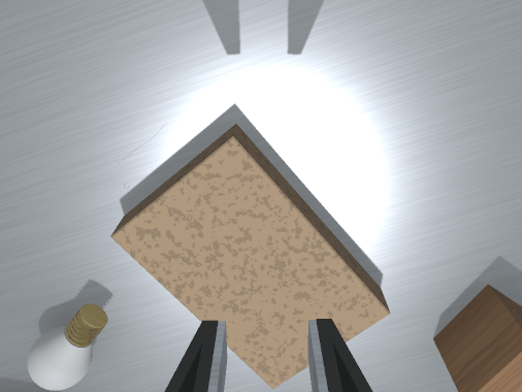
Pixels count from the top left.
Relative to my fingers, the block at [505, 360] is on my right.
For the fingertips to be even with the block at [505, 360], the arm must advance 9 centimetres.
In the wrist camera frame, the gripper points at the block at [505, 360] by going down.
